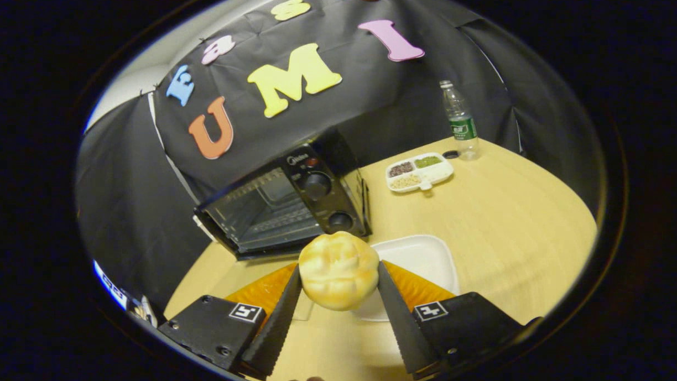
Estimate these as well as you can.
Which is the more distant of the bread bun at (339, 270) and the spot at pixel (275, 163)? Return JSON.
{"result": "spot at pixel (275, 163)"}

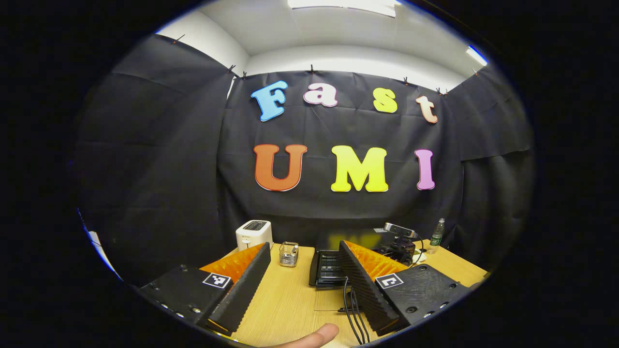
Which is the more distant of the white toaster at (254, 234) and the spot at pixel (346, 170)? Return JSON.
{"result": "spot at pixel (346, 170)"}

